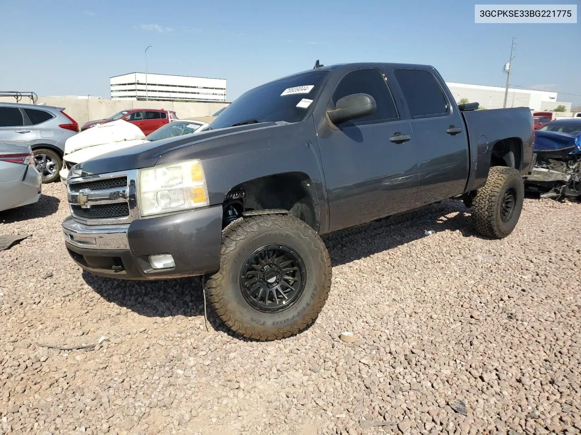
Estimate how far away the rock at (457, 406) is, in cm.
220.8
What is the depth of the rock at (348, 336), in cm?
296.1
